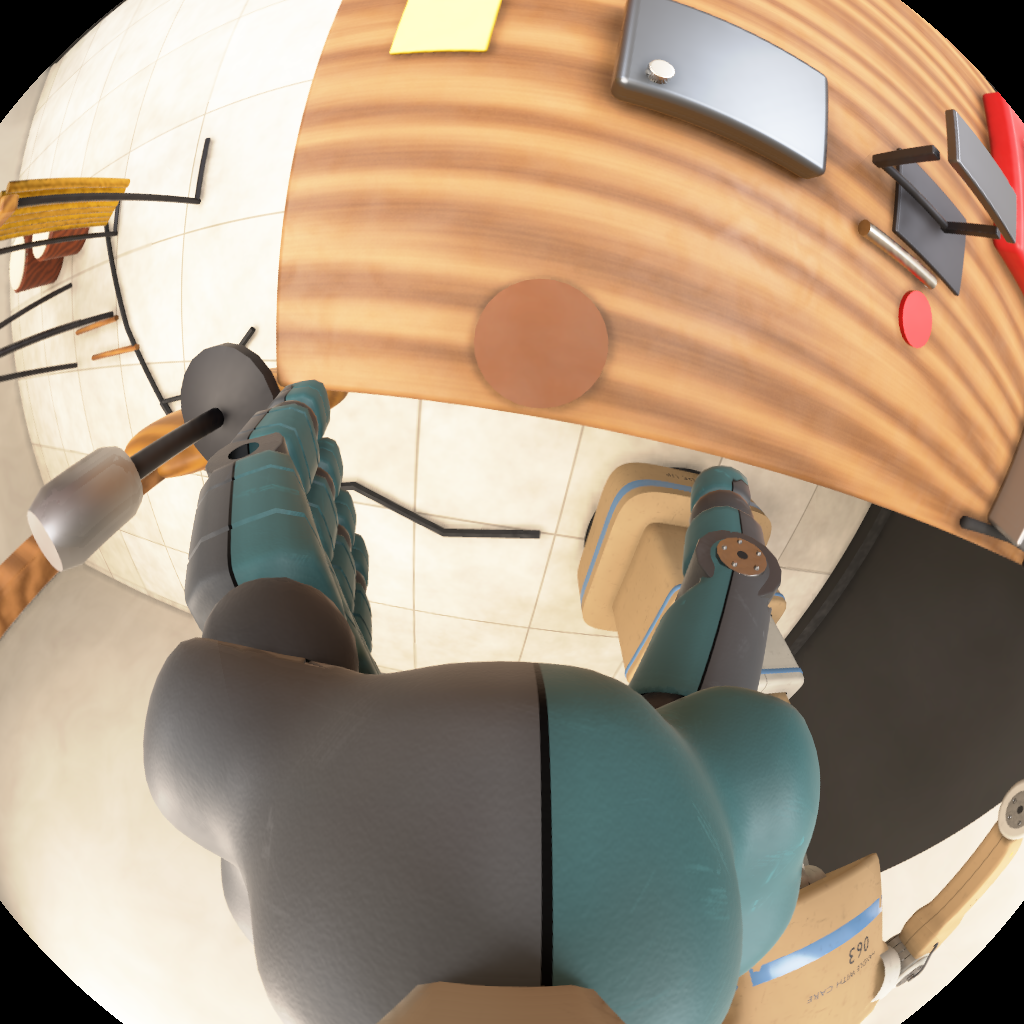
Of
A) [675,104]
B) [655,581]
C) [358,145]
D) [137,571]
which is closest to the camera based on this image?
[675,104]

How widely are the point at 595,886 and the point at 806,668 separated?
2.08 m

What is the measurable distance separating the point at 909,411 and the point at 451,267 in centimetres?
44.6

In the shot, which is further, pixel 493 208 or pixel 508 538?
pixel 508 538

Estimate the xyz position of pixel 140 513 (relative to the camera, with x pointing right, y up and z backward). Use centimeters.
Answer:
(-181.3, -0.7, -127.3)

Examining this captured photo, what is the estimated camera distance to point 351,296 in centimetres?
22.7

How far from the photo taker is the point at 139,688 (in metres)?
1.14

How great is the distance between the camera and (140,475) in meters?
0.17

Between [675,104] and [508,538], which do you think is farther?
[508,538]

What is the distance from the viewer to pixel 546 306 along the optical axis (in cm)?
22.6

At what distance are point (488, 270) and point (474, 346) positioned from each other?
0.175 ft

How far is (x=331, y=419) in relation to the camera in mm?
1041

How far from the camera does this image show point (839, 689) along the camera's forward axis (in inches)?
44.44

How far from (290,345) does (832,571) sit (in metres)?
1.92

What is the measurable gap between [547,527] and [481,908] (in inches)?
47.15

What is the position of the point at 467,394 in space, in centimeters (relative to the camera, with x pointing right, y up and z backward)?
(-3.2, 8.3, -26.5)

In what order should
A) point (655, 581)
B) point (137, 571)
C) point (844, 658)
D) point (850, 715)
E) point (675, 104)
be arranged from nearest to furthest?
point (675, 104) < point (655, 581) < point (850, 715) < point (844, 658) < point (137, 571)

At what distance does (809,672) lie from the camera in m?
1.35

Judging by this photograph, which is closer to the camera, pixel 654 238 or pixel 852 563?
pixel 654 238

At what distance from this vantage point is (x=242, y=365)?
0.779 feet

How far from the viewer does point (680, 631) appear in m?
0.09

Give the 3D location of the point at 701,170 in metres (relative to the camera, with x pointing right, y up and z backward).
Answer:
(0.128, 0.231, -0.167)

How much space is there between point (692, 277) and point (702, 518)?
186 mm
